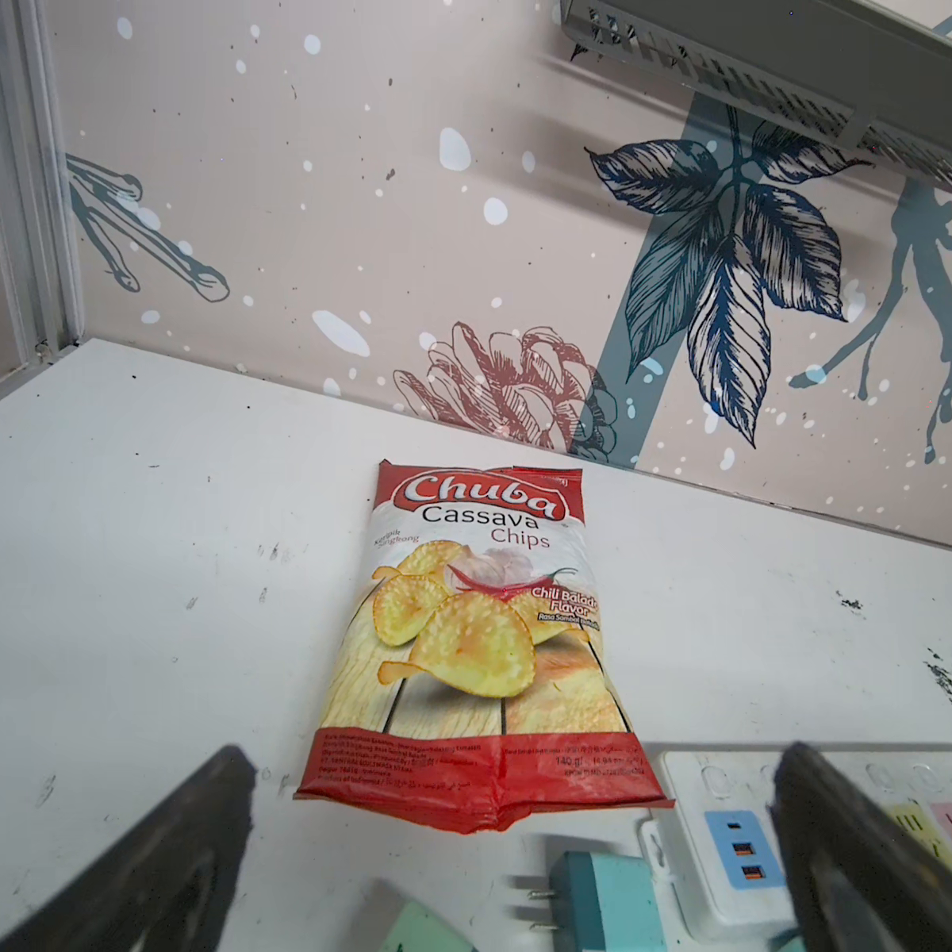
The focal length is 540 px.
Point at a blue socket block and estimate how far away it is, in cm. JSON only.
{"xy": [754, 870], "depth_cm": 27.5}
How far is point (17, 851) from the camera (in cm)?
22.0
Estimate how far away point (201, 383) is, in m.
0.509
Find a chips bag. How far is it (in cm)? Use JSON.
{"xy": [474, 728], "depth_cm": 28.8}
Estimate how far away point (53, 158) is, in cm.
46.6
